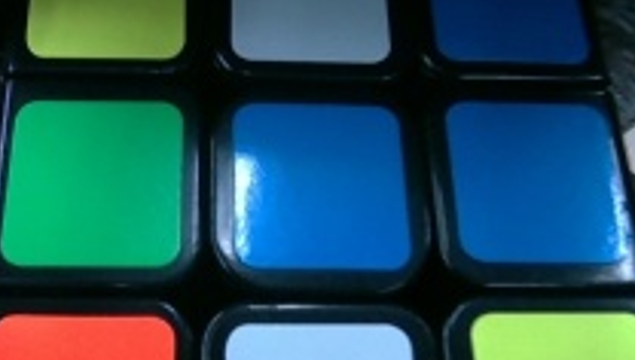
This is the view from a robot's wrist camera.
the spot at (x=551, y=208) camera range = 7.3 centimetres.
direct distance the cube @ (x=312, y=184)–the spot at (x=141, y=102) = 2.1 centimetres.
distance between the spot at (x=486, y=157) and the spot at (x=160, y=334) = 3.9 centimetres.
